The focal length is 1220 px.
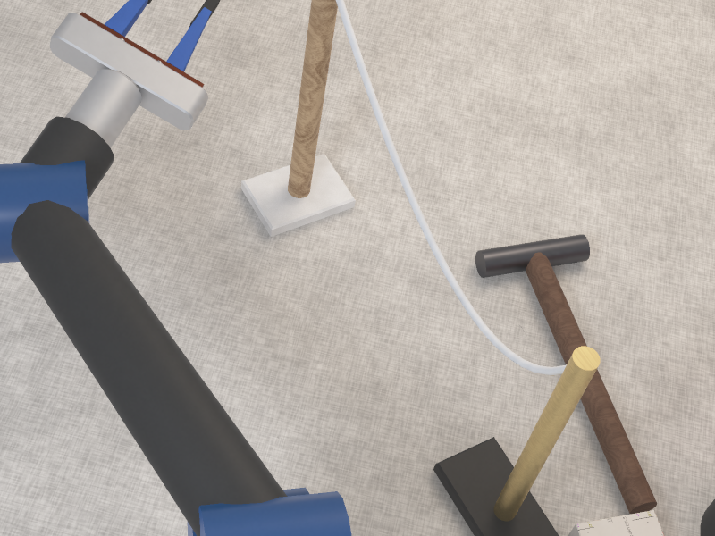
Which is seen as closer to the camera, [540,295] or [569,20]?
[540,295]

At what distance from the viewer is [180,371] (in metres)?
0.766

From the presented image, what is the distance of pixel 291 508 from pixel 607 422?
47.0cm

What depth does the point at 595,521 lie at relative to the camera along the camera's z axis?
1016mm

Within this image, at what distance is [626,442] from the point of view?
3.501ft

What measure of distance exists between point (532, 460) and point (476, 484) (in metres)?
0.116

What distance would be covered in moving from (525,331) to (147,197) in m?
0.389

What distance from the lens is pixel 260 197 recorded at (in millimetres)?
1187

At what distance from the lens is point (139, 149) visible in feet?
4.010

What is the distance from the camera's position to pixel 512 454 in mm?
1074

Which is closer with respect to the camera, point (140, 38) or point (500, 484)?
point (500, 484)

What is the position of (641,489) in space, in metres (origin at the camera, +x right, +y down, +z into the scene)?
(0.243, 0.189, 1.041)

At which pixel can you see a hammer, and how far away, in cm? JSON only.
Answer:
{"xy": [568, 339], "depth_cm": 112.4}

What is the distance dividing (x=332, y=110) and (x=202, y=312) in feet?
0.956

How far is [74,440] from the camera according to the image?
102.8cm

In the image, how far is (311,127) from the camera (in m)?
1.110

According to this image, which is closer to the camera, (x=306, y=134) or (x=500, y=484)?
(x=500, y=484)

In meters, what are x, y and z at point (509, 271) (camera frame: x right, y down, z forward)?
(0.147, 0.003, 1.175)
